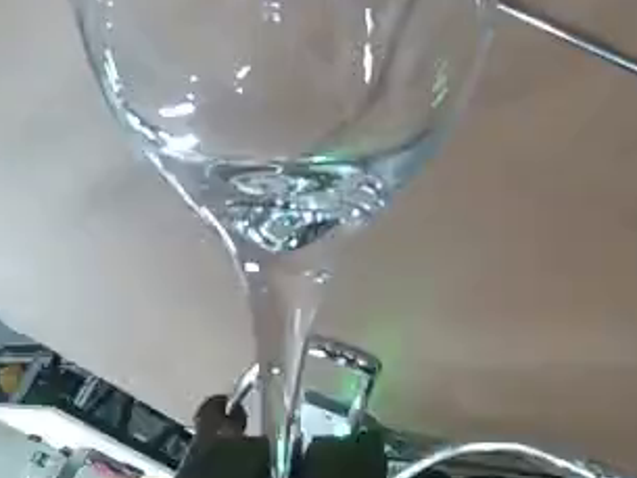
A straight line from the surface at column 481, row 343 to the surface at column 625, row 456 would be 10 in long.
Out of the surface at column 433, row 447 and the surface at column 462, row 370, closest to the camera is the surface at column 462, row 370.
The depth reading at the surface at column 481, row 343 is 30 in.
